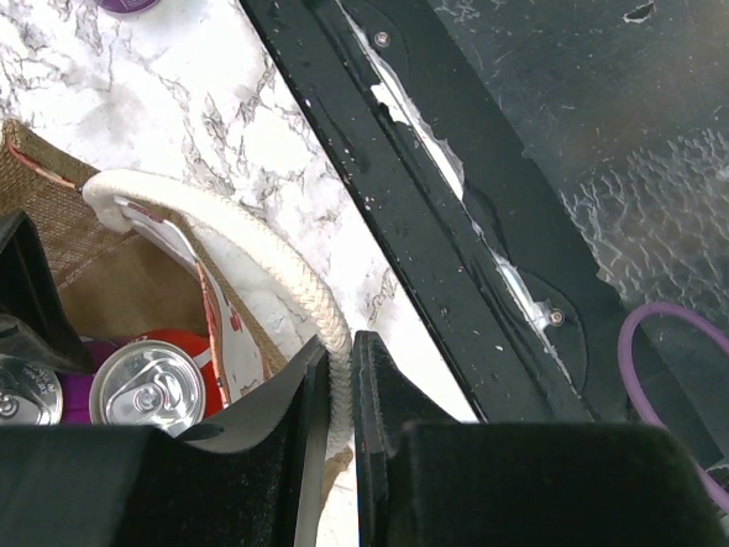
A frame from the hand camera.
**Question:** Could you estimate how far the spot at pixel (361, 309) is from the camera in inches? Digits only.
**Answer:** 13.3

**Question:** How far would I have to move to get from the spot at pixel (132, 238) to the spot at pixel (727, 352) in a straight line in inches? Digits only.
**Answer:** 16.3

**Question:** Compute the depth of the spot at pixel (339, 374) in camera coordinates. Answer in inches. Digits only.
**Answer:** 5.3

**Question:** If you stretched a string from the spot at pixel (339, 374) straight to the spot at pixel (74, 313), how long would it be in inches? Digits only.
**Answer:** 11.2

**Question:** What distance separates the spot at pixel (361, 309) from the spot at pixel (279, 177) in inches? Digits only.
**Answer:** 4.5

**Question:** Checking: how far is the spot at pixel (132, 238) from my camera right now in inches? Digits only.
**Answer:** 13.6

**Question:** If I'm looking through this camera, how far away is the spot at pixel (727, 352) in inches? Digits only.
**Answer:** 12.5

